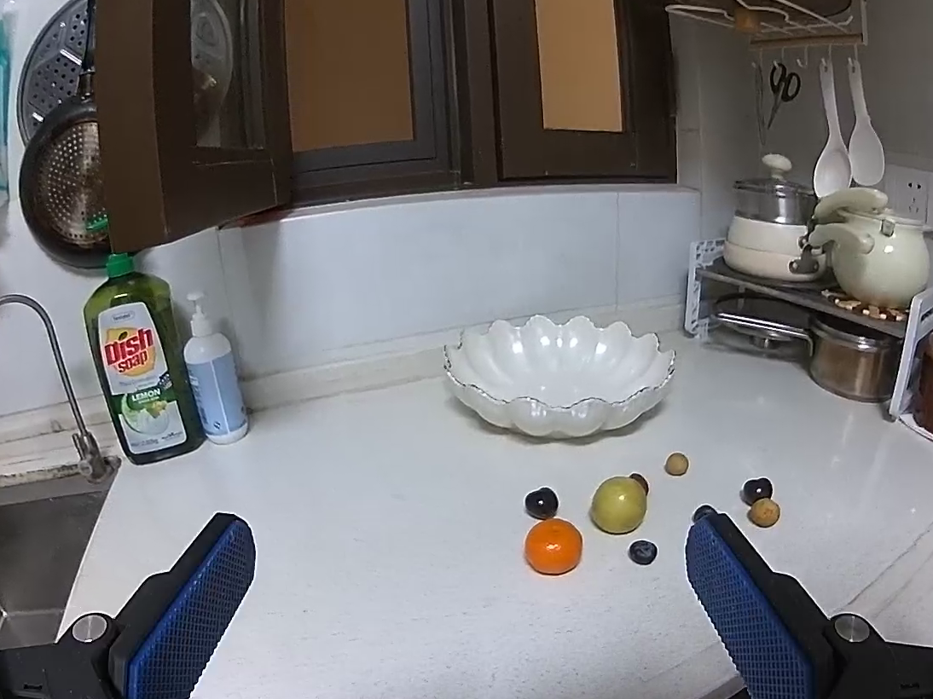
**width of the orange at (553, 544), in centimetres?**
4.4

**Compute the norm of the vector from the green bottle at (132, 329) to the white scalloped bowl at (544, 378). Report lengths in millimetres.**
526

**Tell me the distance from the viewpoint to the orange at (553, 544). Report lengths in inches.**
14.9

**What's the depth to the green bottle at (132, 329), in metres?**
0.500

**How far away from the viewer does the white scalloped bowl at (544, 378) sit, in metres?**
0.709

